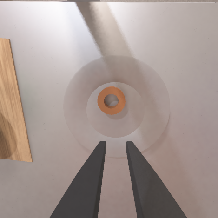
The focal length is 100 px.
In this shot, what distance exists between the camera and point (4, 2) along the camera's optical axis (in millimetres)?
215

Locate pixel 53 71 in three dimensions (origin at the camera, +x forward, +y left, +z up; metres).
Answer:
(0.243, 0.126, 0.085)

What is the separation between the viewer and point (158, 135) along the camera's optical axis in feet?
0.81

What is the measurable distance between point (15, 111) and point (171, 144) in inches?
16.45

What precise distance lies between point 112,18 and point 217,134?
1.163ft

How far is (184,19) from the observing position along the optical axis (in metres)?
0.20

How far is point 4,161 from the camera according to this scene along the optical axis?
1.095 ft

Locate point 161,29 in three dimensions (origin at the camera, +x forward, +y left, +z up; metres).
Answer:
(0.203, -0.102, 0.152)

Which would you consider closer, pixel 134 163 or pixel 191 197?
pixel 134 163

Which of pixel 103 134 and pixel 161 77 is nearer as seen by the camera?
pixel 161 77

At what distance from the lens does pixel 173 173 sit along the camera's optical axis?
0.952 ft

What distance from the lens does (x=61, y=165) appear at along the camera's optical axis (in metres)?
0.32

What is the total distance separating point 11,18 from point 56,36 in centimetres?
9.5

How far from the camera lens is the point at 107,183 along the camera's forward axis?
0.32m

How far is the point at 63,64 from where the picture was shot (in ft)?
0.78

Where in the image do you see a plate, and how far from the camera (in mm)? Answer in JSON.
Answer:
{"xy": [136, 113], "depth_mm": 248}

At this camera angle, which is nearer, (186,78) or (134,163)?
(134,163)

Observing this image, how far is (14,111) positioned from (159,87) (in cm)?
36.3
